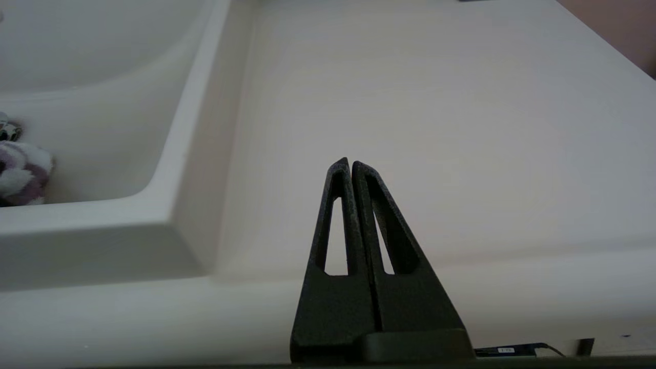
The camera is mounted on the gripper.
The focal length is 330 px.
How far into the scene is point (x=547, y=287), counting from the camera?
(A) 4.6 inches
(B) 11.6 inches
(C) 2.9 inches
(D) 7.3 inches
(D)
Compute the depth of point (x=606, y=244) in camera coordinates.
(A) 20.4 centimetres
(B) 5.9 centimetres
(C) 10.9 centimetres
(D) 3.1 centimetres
(A)
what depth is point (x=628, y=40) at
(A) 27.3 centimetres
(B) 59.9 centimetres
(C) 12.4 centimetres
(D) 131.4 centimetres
(B)
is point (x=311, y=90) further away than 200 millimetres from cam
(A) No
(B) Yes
(B)
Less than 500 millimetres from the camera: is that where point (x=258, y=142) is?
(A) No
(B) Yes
(B)
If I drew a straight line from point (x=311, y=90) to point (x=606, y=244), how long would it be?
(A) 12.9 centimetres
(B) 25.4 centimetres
(B)
